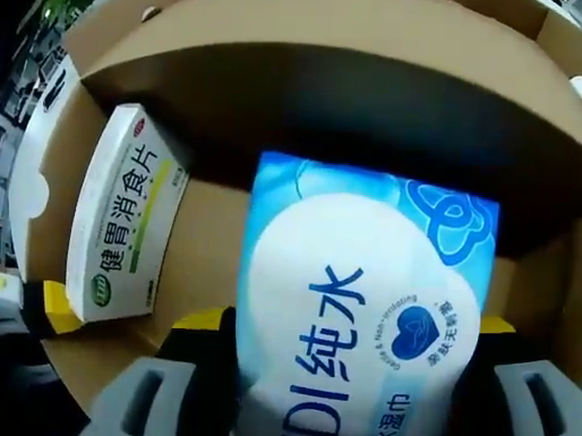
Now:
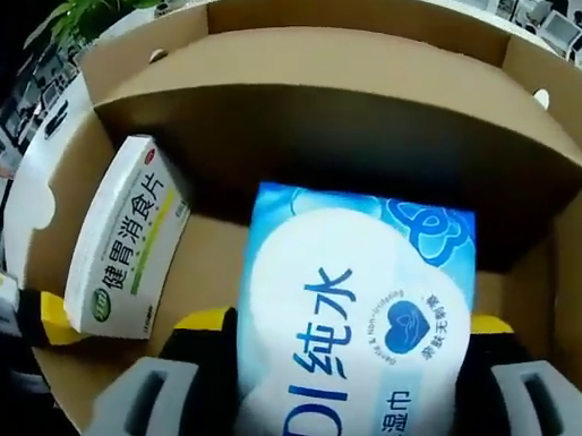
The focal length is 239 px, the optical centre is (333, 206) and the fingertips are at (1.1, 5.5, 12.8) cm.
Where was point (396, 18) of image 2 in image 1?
out of view
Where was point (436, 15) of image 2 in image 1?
out of view
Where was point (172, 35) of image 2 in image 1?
out of view
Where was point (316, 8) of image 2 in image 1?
out of view
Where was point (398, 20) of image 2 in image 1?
out of view
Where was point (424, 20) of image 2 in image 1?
out of view
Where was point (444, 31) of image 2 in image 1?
out of view
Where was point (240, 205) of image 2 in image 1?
[242, 167]
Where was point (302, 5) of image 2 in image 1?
out of view
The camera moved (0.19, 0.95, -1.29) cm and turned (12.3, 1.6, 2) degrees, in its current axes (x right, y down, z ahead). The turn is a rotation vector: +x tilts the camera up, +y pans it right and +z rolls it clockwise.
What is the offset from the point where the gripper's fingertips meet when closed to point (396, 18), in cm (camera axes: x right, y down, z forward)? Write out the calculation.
Match in image 1: out of view, so can't triangulate
Depth ≈ 14.8 cm
Right of the camera ≈ 5.2 cm
Down from the camera ≈ -15.7 cm
Offset = (right, down, depth) - fingertips = (5.2, -15.7, 14.8) - (1.1, 5.5, 12.8) = (4.1, -21.2, 2.0) cm
If I closed now, would that point be between the fingertips? no
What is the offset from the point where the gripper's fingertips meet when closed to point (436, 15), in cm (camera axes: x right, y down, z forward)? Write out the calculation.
Match in image 1: out of view, so can't triangulate
Depth ≈ 13.6 cm
Right of the camera ≈ 8.5 cm
Down from the camera ≈ -15.9 cm
Offset = (right, down, depth) - fingertips = (8.5, -15.9, 13.6) - (1.1, 5.5, 12.8) = (7.4, -21.4, 0.8) cm
If I closed now, would that point be between the fingertips? no
